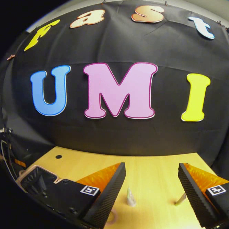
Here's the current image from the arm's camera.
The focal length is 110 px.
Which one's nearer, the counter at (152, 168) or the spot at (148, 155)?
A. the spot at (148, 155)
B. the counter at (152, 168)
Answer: B
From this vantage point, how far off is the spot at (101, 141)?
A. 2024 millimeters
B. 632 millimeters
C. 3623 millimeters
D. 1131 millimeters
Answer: B
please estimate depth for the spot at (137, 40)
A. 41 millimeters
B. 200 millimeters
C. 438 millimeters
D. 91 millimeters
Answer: C
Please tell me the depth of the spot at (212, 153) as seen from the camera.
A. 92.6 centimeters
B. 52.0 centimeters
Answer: B
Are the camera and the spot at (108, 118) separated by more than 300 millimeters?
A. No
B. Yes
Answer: B
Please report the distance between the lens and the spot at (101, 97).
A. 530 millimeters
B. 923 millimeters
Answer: A
